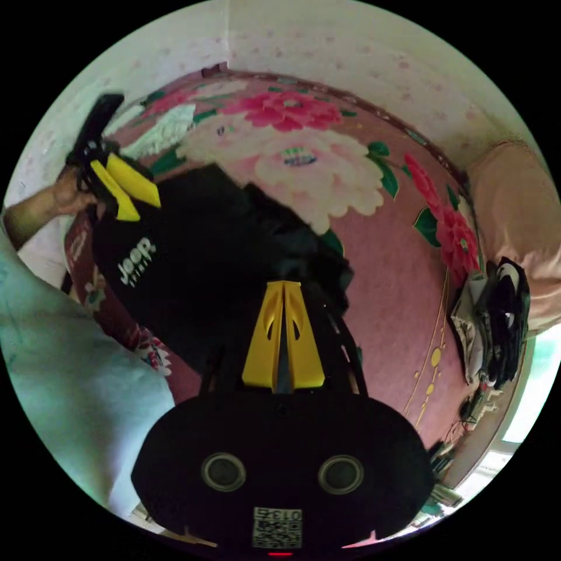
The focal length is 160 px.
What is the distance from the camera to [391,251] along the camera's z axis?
0.42 meters

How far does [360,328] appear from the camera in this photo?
0.36 metres

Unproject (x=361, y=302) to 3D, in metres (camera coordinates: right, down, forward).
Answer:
(0.199, 0.043, 0.376)

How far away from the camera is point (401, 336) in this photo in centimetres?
36.8

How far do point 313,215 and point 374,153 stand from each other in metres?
0.54

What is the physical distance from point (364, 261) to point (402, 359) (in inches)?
11.91

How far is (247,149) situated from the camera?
0.45 meters

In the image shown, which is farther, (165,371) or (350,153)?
(350,153)

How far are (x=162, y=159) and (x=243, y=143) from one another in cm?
33.4

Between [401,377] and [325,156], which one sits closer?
[401,377]

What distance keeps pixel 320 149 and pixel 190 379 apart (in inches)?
33.03

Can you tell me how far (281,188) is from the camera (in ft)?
1.38

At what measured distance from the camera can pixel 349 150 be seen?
19.75 inches

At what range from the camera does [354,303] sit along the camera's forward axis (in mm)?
373

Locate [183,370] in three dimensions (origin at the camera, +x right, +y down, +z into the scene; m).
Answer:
(-0.229, 0.197, 0.306)

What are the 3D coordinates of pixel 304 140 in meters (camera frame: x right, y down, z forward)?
(0.088, -0.572, 0.488)

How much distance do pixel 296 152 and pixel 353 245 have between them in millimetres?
395

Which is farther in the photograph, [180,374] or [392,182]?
[392,182]

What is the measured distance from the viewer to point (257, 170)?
43.0 cm

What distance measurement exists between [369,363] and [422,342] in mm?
219

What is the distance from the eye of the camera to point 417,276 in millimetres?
412
